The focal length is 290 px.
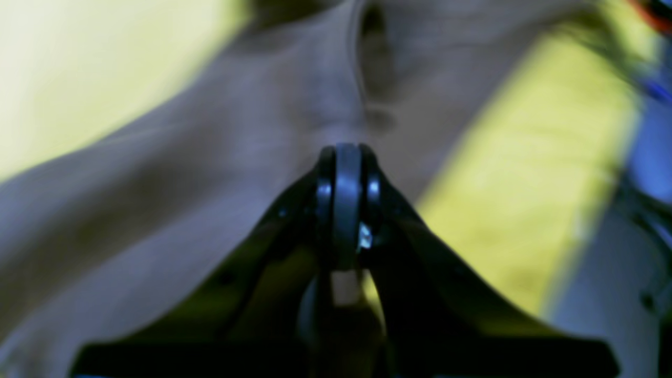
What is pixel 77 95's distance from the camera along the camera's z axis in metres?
0.133

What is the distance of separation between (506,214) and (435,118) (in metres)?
0.081

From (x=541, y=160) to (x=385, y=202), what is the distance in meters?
0.187

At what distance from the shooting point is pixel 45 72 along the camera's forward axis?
130mm

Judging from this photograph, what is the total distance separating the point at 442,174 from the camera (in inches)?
7.28

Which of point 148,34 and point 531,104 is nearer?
point 148,34

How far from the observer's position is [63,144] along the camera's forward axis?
13.0 cm

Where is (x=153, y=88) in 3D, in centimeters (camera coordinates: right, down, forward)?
(-9.9, -5.4, 14.8)

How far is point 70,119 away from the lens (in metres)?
0.131

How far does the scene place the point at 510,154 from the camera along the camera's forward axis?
0.678ft

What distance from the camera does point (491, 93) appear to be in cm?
21.8

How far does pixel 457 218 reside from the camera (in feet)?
0.587

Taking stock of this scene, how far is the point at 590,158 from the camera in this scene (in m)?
0.235

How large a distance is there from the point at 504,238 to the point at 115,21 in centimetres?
25.7

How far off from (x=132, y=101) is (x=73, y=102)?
23 mm

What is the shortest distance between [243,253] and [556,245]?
0.216m

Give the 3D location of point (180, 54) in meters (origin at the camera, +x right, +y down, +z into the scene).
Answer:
(-0.089, -0.076, 0.156)

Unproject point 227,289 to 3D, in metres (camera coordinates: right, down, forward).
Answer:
(-0.024, 0.020, 0.060)

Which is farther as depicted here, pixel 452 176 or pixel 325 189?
pixel 452 176

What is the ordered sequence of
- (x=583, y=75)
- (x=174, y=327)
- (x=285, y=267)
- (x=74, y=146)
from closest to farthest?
(x=174, y=327) < (x=285, y=267) < (x=74, y=146) < (x=583, y=75)

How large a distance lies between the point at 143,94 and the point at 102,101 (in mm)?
18

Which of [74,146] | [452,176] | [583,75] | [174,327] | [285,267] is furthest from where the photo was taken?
[583,75]
